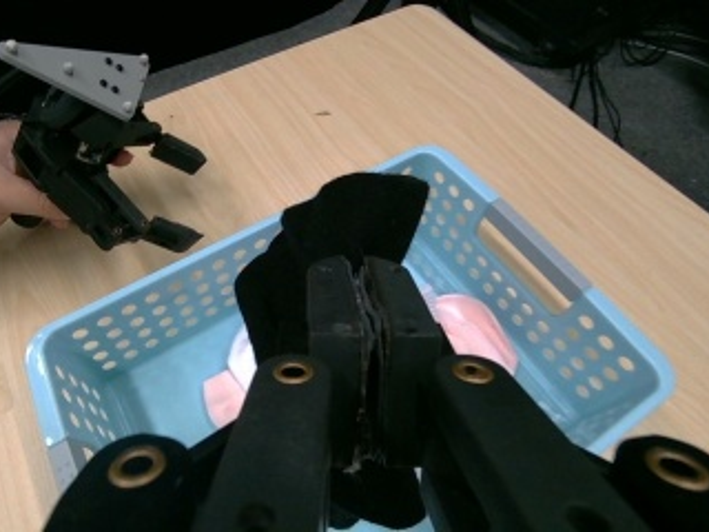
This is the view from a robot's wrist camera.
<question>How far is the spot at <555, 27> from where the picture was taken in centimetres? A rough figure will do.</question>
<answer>Around 155 cm.</answer>
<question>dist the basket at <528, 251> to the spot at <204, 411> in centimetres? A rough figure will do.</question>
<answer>23 cm</answer>
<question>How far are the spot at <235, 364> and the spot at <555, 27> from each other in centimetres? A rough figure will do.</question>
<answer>It comes to 163 cm.</answer>
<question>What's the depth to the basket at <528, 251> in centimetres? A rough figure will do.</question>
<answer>Around 32 cm.</answer>
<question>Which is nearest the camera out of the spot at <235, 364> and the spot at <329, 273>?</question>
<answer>That's the spot at <329, 273>.</answer>
